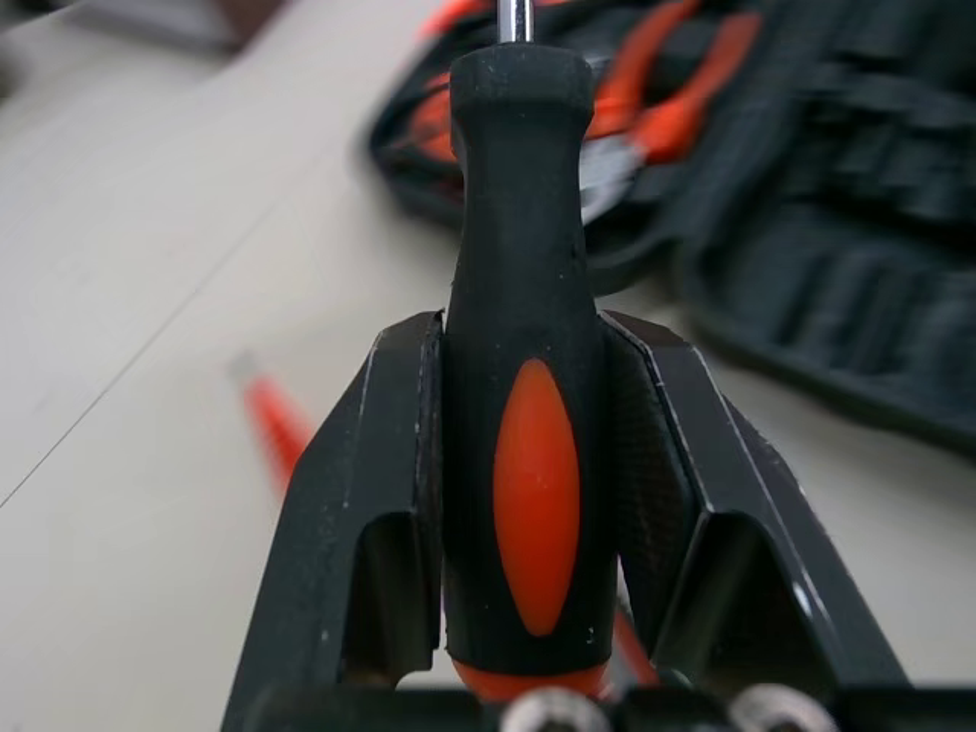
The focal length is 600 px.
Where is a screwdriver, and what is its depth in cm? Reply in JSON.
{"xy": [529, 560], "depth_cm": 7.1}
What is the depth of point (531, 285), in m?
0.077
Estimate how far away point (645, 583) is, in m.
0.065
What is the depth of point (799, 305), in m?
0.210
